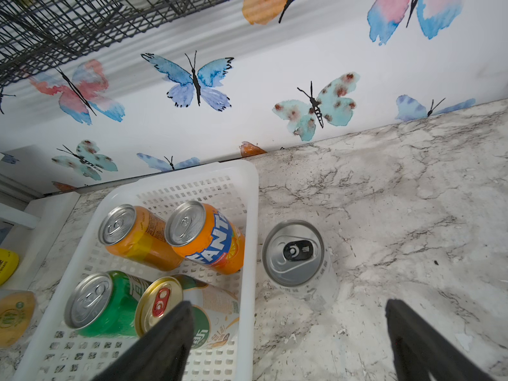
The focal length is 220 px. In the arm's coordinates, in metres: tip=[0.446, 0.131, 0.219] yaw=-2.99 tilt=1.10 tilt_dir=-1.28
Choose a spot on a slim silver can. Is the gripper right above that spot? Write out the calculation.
Slim silver can: at (294, 254)
Where the gripper would land: (329, 342)
Error right in the picture ≈ -0.010 m
Error up in the picture ≈ 0.050 m
Picture right, in the arm's axes = (cos(yaw), sin(yaw)) = (cos(-2.99), sin(-2.99)) = (-0.989, -0.151)
Picture up, in the arm's axes = (-sin(yaw), cos(yaw)) = (0.151, -0.989)
Move = error right * picture right + error up * picture up = -0.010 * (-0.989, -0.151) + 0.050 * (0.151, -0.989) = (0.017, -0.048) m
New position = tip + move = (0.446, 0.131) + (0.017, -0.048) = (0.463, 0.083) m
Distance to move = sqrt(0.017^2 + (-0.048)^2) = 0.051 m
Lined up (within 0.02 m)? 0.051 >= 0.02, so no
